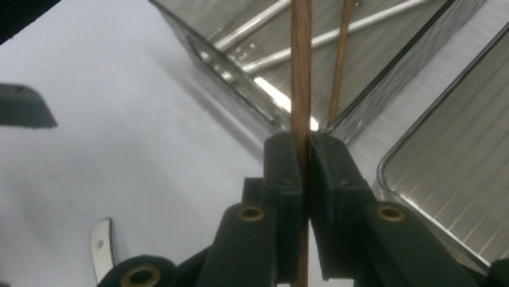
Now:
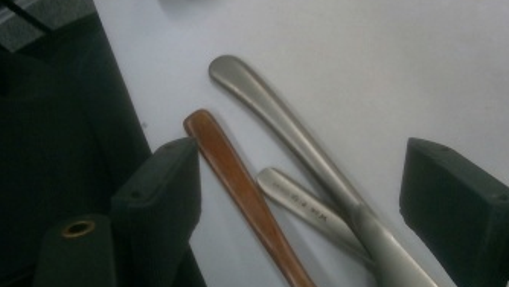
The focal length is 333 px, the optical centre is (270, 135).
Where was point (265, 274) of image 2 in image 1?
out of view
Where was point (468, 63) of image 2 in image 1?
out of view
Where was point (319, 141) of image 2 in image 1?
out of view
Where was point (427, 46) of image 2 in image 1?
out of view
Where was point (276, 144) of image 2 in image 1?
out of view
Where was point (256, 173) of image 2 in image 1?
out of view
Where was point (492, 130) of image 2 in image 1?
out of view
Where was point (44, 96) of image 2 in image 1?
out of view
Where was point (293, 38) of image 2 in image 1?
out of view
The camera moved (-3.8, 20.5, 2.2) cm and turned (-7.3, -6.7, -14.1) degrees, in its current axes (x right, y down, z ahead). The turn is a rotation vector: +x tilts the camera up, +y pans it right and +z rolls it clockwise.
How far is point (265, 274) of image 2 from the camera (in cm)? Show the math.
Same point in image 1: out of view, so can't triangulate
Estimated depth ≈ 15.1 cm
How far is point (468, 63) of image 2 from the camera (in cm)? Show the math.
Same point in image 1: out of view, so can't triangulate
Estimated depth ≈ 16.0 cm
